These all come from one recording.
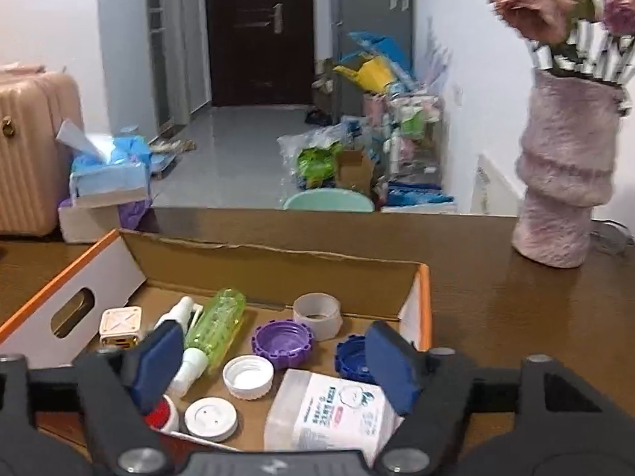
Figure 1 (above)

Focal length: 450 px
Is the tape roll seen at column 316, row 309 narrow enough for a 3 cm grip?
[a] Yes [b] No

b

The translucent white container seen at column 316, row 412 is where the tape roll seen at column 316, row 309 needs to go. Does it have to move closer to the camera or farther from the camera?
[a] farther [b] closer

b

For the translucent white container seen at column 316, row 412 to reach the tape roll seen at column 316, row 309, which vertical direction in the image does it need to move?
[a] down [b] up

b

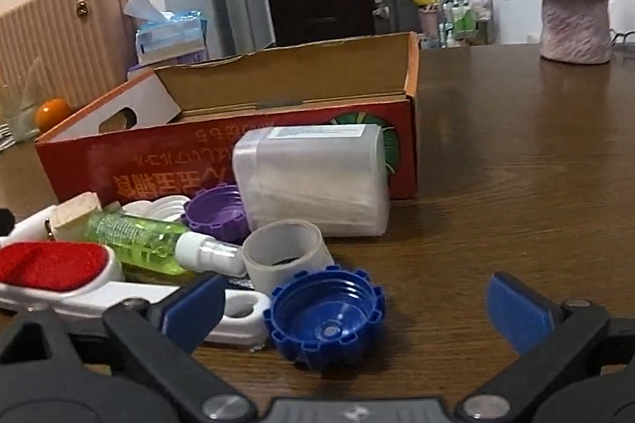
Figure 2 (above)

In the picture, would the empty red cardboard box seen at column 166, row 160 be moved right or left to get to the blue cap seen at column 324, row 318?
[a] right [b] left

a

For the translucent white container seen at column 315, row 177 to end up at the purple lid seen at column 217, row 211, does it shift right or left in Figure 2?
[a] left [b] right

a

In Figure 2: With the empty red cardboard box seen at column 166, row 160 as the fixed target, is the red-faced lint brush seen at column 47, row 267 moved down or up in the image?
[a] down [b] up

b

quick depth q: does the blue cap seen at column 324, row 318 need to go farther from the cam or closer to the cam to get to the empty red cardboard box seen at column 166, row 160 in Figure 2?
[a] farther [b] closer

a

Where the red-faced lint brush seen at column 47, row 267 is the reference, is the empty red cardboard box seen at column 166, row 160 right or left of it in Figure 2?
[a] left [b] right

b

